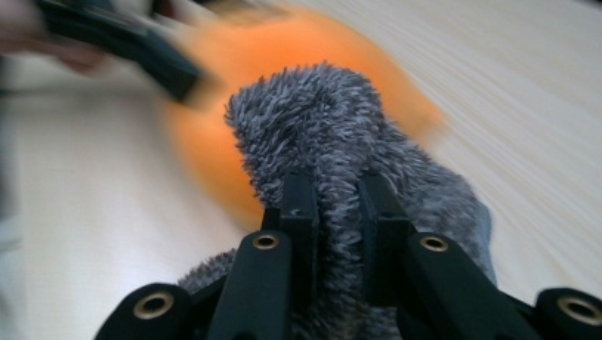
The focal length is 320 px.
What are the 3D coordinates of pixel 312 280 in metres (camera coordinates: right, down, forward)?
(0.003, 0.025, 0.074)

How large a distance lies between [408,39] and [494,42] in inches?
3.39

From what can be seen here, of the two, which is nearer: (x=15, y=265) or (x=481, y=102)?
(x=15, y=265)

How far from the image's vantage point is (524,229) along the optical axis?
0.190 metres

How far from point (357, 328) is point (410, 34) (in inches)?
12.64

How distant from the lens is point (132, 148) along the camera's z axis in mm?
230

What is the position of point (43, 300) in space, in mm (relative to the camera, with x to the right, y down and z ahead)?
(-132, 67, 163)

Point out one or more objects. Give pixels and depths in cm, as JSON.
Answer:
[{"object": "orange plush", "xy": [259, 56], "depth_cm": 13.5}]

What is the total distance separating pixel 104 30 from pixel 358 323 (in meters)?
0.147

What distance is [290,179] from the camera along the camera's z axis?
9.3cm

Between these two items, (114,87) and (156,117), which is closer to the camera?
(156,117)

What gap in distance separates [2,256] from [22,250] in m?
0.010

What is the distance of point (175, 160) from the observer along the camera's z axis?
22.2 cm

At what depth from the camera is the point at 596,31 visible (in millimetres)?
336

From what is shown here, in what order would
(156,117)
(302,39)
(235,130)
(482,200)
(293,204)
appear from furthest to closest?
1. (156,117)
2. (482,200)
3. (302,39)
4. (235,130)
5. (293,204)

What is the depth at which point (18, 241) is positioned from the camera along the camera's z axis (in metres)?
0.183

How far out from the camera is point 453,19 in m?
0.351

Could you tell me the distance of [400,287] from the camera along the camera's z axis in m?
0.071
